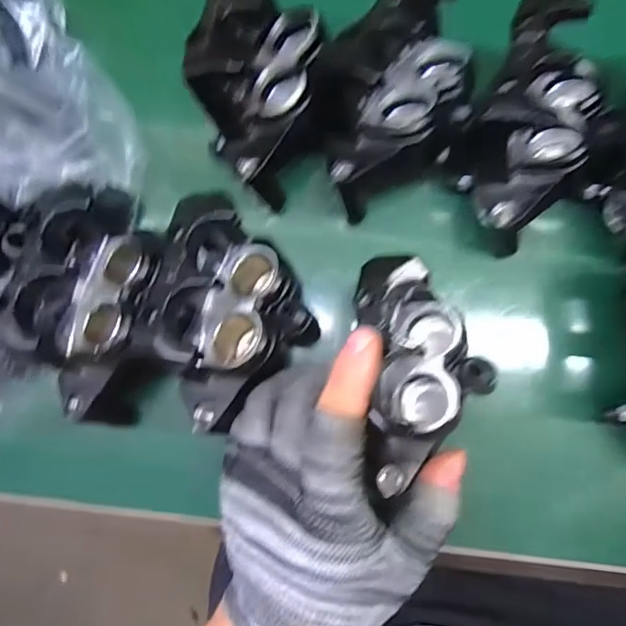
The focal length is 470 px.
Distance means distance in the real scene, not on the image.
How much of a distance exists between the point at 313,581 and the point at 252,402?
0.080 m

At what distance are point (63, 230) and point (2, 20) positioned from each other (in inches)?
4.48

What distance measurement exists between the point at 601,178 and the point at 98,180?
0.872 feet

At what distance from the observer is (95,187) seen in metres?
0.251

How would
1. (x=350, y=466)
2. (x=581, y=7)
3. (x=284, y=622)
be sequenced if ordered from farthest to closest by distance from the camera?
1. (x=581, y=7)
2. (x=284, y=622)
3. (x=350, y=466)

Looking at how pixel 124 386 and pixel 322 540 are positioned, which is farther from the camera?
pixel 124 386

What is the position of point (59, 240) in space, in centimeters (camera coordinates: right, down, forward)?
(-11.8, -3.3, 22.2)

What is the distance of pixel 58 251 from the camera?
221 mm

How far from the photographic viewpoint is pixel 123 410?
249 millimetres

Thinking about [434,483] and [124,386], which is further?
[124,386]

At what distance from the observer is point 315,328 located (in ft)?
0.792

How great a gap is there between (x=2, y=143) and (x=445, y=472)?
268mm

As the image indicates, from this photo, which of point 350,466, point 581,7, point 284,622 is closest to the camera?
point 350,466

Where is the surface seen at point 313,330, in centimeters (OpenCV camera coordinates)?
(0.0, 0.9, 24.1)

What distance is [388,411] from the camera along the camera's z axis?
22.6cm

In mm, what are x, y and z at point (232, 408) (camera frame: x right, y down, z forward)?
(-38, 46, 224)

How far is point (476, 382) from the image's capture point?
22.0 cm

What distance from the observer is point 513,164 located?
237 mm

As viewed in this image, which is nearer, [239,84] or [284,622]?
[284,622]

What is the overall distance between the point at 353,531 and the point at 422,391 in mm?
87

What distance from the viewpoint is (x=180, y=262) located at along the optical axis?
20.9cm

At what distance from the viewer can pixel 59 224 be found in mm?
221

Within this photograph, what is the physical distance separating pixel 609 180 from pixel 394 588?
0.231 m
